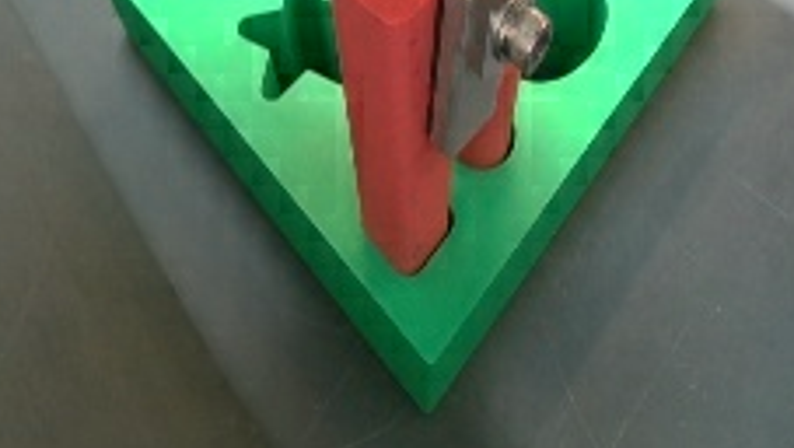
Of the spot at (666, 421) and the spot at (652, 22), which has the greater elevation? the spot at (652, 22)
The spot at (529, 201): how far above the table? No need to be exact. 5 cm
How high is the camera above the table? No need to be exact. 22 cm
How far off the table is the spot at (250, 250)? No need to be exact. 0 cm
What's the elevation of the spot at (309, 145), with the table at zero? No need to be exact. 5 cm
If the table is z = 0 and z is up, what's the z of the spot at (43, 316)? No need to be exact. 5 cm
